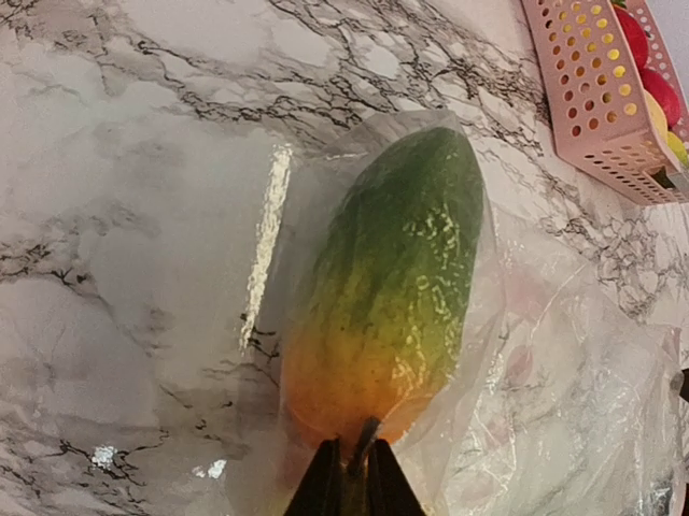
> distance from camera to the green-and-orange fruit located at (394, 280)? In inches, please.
Around 3.7 inches.
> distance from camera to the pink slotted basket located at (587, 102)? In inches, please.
Around 8.0 inches.
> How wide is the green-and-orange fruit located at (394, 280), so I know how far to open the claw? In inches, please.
Around 1.8 inches.
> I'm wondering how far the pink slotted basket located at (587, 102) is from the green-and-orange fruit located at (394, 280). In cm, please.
Around 22.7 centimeters.
